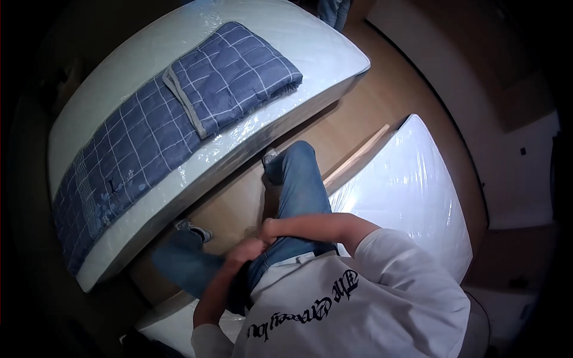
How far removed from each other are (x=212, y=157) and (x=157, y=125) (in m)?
0.241

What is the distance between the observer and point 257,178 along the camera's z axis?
40.36 inches

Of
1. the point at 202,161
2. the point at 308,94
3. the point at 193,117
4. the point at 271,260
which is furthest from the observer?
the point at 308,94

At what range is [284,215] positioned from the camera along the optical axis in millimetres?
515

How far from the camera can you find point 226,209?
0.975 metres

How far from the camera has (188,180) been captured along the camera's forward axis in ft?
1.734

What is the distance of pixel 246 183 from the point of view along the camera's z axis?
1.013 metres

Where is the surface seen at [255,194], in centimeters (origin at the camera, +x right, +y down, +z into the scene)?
(-16.3, 9.4, 101.3)

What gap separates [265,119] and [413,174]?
63.1cm

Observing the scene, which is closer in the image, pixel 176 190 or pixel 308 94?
pixel 176 190

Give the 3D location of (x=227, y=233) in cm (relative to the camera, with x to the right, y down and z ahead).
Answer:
(-31.1, 29.8, 92.6)

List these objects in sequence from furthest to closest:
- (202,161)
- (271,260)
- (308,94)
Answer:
1. (308,94)
2. (202,161)
3. (271,260)

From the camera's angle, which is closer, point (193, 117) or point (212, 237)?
point (193, 117)

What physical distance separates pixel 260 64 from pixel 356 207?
56.6 cm

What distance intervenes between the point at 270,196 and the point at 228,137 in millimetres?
520

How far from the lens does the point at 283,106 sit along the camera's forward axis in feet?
2.003

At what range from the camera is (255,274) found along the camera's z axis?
430 millimetres

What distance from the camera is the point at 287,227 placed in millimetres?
444

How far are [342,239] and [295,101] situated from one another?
497 millimetres

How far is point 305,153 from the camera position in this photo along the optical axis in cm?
57.8

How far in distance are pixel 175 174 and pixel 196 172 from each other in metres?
0.079

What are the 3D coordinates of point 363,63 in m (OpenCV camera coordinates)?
(0.379, -0.558, 0.707)

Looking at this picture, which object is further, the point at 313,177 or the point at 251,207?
the point at 251,207
